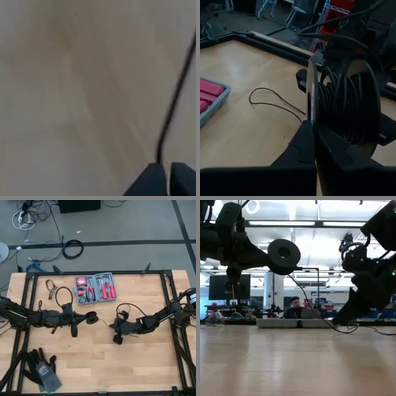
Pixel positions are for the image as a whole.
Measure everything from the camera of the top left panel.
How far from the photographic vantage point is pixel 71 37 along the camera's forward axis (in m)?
0.176

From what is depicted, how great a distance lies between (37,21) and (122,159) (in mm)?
90

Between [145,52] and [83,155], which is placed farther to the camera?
[145,52]

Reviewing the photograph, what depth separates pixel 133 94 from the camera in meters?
0.153

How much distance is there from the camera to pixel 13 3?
0.193 meters

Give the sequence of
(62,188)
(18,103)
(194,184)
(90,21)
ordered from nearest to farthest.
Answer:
(194,184)
(62,188)
(18,103)
(90,21)

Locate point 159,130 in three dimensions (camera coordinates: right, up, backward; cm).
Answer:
(2.6, -1.4, -14.1)

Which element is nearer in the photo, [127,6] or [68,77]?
[68,77]

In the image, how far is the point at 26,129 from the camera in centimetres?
14.6

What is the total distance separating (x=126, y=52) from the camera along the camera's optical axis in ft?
0.551

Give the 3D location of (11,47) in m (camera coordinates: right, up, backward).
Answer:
(-0.041, 0.024, -0.174)

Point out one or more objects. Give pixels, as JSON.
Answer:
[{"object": "thin black wire", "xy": [187, 65]}]

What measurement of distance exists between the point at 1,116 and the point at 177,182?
0.090 metres

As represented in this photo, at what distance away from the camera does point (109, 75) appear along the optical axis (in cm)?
16.0

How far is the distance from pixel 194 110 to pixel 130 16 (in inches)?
2.58

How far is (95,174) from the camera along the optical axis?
0.433 feet

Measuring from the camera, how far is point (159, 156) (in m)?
0.134
